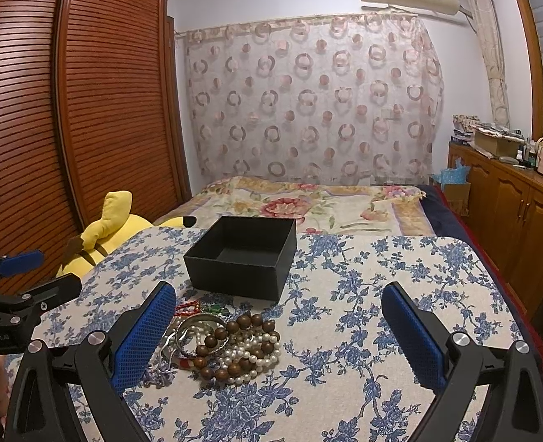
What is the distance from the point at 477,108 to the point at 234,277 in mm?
2511

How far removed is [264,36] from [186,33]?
2.663ft

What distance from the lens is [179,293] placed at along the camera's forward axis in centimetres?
33.9

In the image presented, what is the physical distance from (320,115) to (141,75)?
4.841 feet

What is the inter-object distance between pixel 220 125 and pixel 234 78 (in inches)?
18.17

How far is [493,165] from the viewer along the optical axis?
1133 mm

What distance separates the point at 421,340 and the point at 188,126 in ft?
8.358

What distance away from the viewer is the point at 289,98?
199.3 centimetres

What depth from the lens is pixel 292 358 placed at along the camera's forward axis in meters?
0.233

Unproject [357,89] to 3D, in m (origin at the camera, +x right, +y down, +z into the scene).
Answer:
(0.717, -1.092, 1.828)

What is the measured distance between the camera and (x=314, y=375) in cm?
21.1

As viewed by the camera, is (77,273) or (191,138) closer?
(77,273)

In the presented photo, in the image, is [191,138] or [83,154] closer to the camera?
[83,154]

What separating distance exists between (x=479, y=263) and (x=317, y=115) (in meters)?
1.958

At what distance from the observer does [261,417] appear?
0.570ft

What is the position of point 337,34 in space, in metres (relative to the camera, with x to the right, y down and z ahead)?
(0.547, -1.561, 1.656)

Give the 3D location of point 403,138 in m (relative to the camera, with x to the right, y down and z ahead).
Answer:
(1.126, -0.704, 1.874)

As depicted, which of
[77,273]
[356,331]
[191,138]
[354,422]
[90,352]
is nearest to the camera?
[90,352]

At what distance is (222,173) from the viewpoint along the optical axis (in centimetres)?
242.6

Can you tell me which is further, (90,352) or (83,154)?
(83,154)

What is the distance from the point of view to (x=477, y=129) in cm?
127.6

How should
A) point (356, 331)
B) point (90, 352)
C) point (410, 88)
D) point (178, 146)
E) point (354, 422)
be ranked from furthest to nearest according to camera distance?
point (410, 88) → point (178, 146) → point (356, 331) → point (354, 422) → point (90, 352)

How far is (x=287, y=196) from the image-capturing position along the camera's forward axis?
4.730 ft
